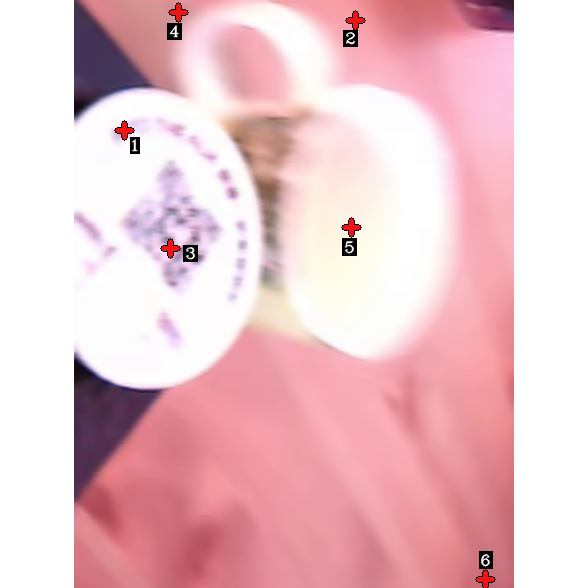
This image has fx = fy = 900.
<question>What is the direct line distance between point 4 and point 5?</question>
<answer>9.6 centimeters</answer>
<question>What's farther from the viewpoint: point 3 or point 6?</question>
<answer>Point 6</answer>
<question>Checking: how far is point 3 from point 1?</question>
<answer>1.4 centimeters</answer>
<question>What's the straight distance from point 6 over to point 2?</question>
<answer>33.8 centimeters</answer>
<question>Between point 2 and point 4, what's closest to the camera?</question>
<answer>Point 4</answer>
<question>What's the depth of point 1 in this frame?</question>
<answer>9.9 centimeters</answer>
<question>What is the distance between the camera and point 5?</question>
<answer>31.3 centimeters</answer>
